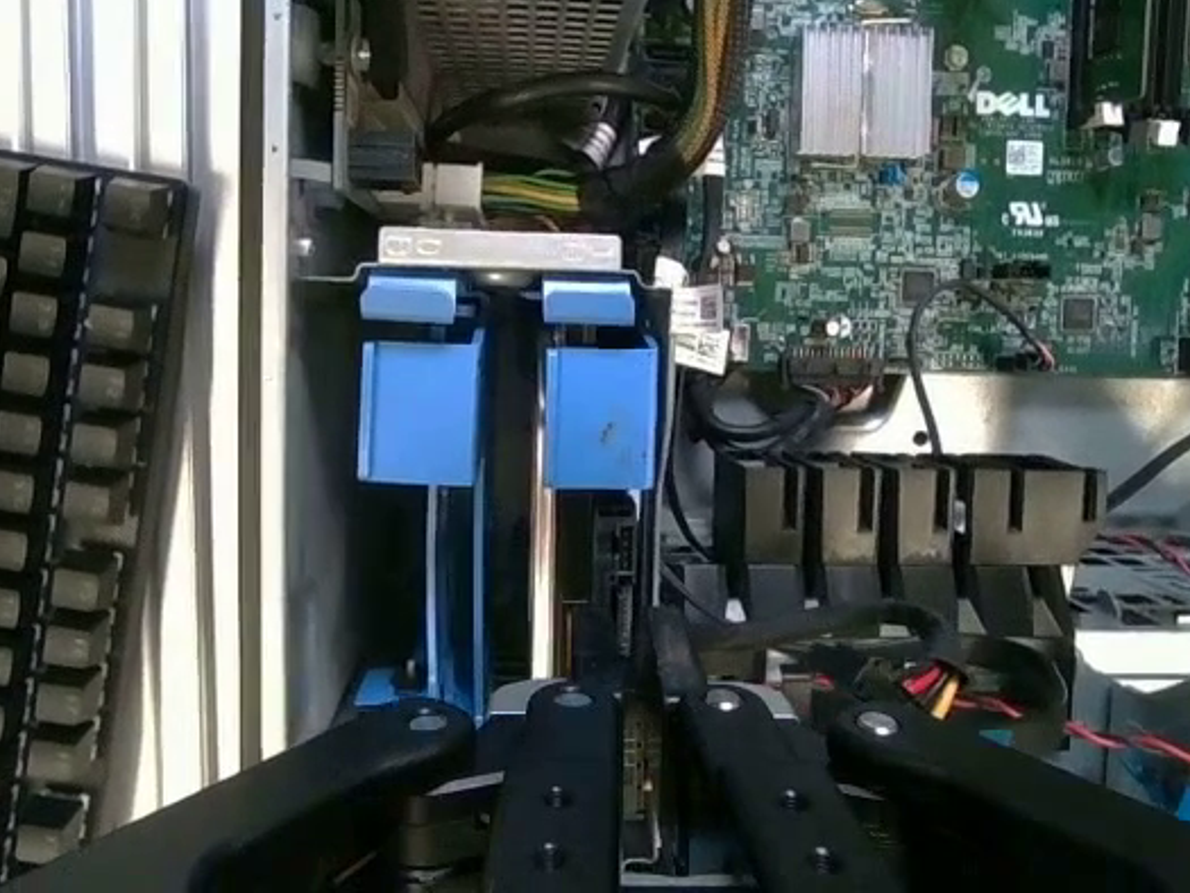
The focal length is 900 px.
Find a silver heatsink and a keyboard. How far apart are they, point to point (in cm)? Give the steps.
Silver heatsink: pixel (867, 75), depth ≈ 29.4 cm
Keyboard: pixel (10, 293), depth ≈ 28.6 cm
Gap in the image plane ≈ 28.9 cm
Depth gap = 29.4 - 28.6 = 0.8 cm
Straight-line distance = sqrt(gap in the image plane^2 + depth gap^2) = sqrt(28.9^2 + 0.8^2) = 28.9 cm
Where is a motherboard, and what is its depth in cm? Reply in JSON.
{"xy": [916, 146], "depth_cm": 29.4}
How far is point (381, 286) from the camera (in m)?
0.159
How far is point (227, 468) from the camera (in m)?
0.320
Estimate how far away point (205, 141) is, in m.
0.317
